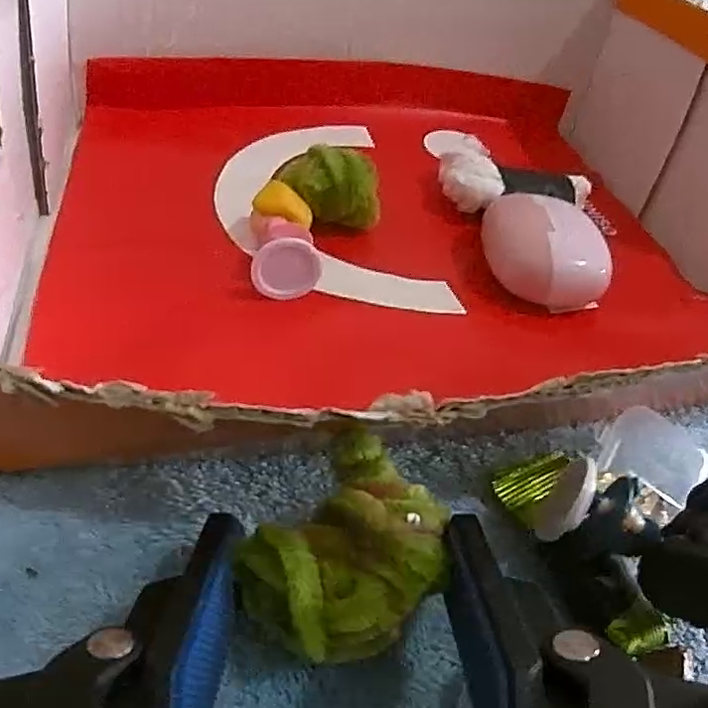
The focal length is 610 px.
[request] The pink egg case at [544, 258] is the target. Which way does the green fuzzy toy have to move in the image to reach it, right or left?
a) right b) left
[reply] a)
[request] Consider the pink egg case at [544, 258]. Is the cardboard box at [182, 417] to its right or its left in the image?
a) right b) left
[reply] b)
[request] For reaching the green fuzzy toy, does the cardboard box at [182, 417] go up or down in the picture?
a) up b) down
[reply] a)
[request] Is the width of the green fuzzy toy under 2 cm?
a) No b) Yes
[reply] a)
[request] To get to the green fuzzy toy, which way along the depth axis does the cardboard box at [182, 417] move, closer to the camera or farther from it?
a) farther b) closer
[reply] a)
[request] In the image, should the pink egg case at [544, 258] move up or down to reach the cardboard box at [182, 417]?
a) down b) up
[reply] a)
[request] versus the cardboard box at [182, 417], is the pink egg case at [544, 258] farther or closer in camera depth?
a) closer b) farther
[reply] b)
